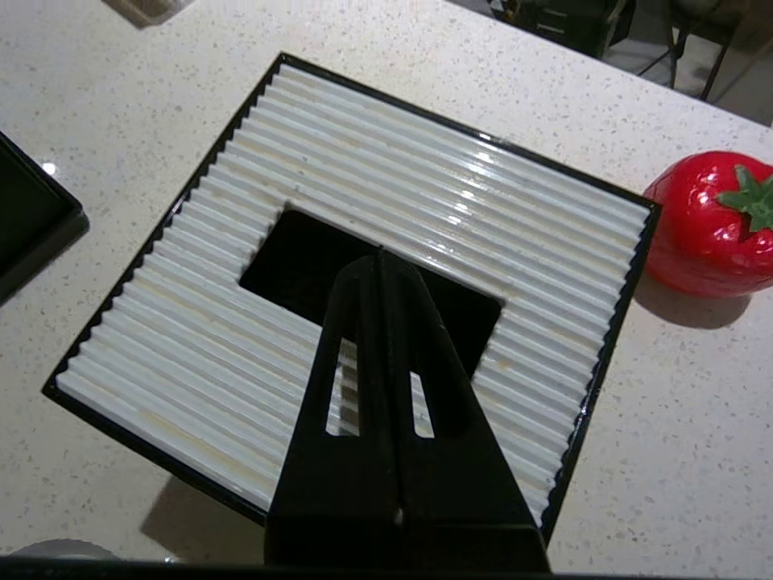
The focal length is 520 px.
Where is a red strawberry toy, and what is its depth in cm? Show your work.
Location: (730, 221)
Edge pixels: (731, 151), (733, 296)
Apparent size = √((733 − 731)² + (296 − 151)²) = 145 px
True size ≈ 7.7 cm
Depth = focal length × true size ÷ apparent size = 520 × 7.7 ÷ 145 = 27.6 cm
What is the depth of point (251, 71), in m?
0.37
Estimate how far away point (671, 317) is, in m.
0.30
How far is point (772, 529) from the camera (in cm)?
26.0
